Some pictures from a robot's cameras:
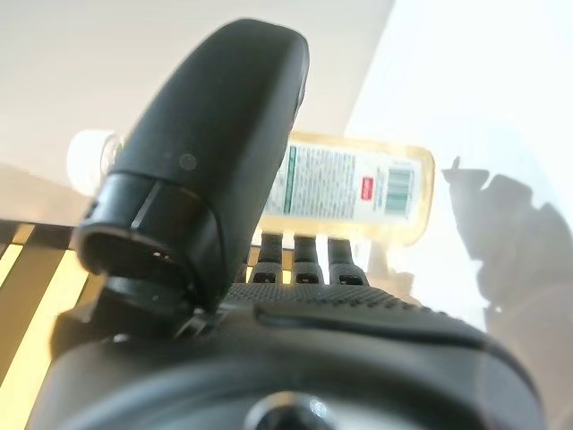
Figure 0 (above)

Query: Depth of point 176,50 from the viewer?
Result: 11 in
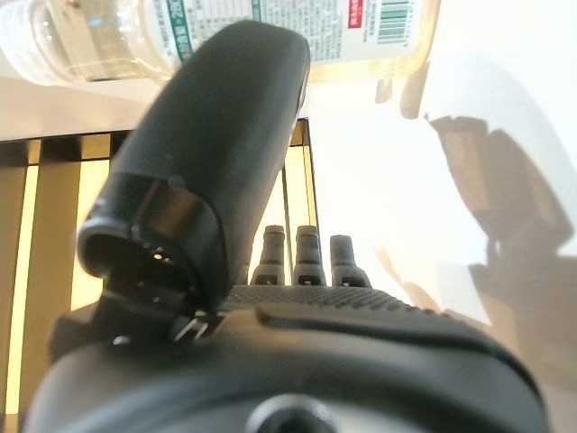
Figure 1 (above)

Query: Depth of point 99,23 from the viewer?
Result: 5 in
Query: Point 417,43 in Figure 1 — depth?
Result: 5 in
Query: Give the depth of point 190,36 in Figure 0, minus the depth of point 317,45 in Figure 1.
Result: 5 in
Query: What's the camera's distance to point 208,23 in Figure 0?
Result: 10 in
